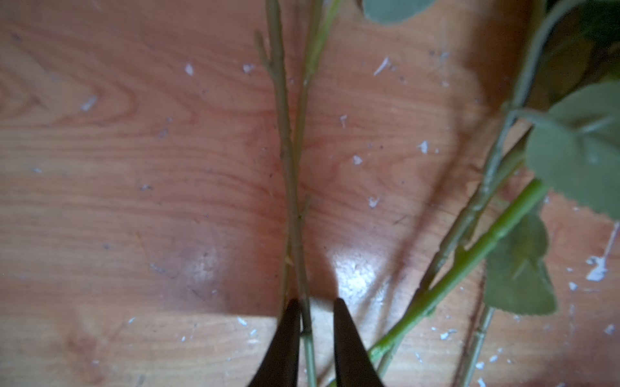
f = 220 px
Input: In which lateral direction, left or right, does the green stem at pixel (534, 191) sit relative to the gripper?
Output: right
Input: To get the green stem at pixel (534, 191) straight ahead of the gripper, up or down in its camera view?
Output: up
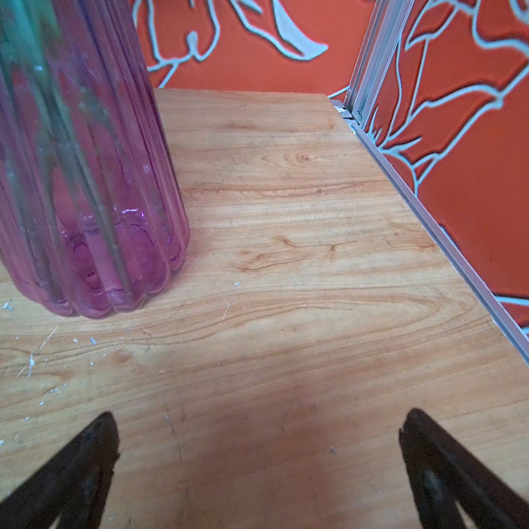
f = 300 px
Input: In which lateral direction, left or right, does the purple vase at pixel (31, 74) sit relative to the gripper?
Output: left
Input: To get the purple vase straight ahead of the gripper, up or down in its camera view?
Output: up
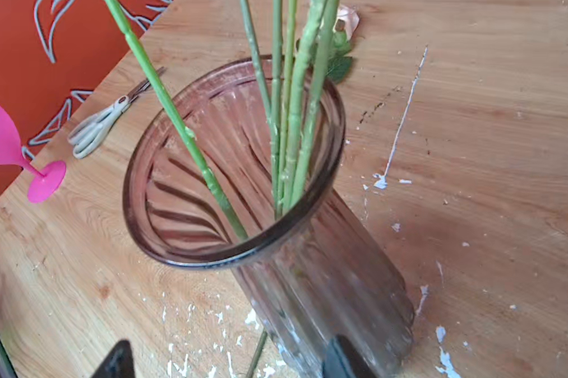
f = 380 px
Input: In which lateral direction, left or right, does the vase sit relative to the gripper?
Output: right
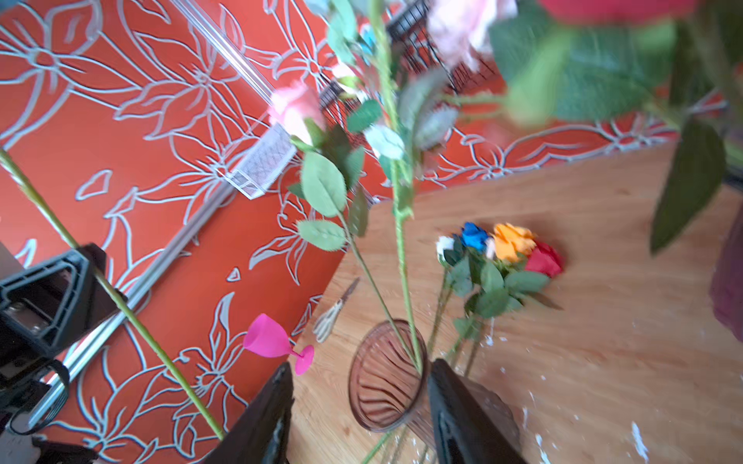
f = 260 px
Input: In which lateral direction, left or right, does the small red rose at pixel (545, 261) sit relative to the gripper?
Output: right
